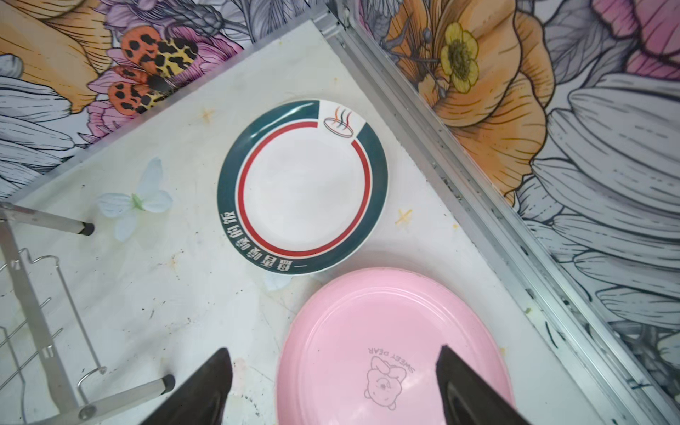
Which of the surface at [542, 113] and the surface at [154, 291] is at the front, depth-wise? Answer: the surface at [542, 113]
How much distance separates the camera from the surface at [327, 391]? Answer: 23.8 cm
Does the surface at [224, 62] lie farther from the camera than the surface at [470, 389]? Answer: yes
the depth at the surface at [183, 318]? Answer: 27.7 cm
